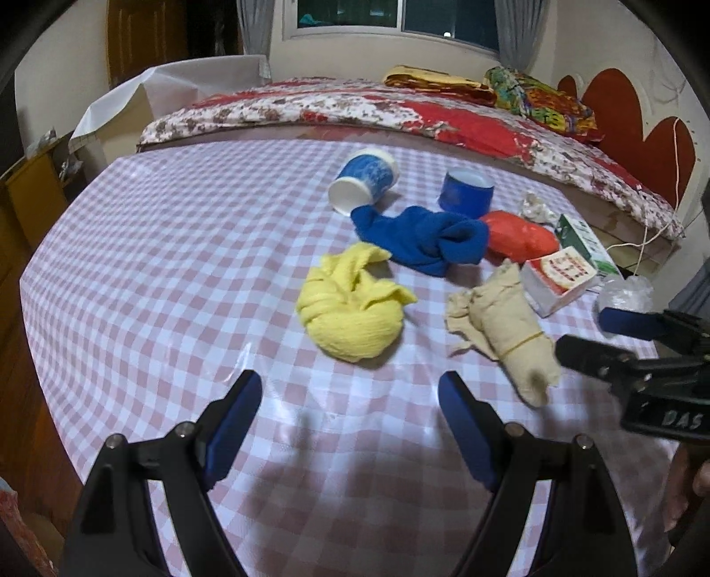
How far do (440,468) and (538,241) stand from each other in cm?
24.5

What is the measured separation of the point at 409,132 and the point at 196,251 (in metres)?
0.488

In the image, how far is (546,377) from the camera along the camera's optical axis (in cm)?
15.4

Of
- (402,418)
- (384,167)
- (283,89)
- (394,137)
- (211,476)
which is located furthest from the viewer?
(283,89)

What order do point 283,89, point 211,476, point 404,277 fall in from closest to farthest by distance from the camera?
point 211,476 → point 404,277 → point 283,89

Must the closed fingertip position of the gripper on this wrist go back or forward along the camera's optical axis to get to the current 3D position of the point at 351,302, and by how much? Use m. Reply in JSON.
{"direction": "forward", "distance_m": 0.048}

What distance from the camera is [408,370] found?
0.607 ft

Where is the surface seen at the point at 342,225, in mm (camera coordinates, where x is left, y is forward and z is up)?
(6, 302, 88)

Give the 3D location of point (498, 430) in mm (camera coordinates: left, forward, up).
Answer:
(-48, 70, -41)

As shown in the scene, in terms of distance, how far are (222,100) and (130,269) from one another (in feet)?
2.578

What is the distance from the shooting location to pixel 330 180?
15.00 inches

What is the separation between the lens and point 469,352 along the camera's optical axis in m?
0.198

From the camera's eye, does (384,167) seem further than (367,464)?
Yes

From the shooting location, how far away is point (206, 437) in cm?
6.7

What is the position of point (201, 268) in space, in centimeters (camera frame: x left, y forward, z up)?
(15.1, 25.1, 3.5)

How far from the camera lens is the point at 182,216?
32.0 centimetres

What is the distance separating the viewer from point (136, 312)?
0.693 ft

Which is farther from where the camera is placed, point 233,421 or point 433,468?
point 433,468

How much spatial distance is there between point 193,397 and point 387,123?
0.592 m

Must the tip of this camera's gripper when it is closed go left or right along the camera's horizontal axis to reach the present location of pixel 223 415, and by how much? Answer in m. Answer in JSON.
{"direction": "left", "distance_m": 0.041}

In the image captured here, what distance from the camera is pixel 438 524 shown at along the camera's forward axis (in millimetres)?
110

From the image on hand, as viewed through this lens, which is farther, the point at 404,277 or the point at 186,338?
the point at 404,277

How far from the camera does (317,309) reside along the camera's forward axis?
0.178 metres

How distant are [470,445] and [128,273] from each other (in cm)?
35.6

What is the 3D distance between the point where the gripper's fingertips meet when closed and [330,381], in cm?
5.8

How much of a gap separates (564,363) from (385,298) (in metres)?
0.124

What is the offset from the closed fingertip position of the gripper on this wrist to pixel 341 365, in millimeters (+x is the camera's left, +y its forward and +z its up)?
(4, 61, -10)
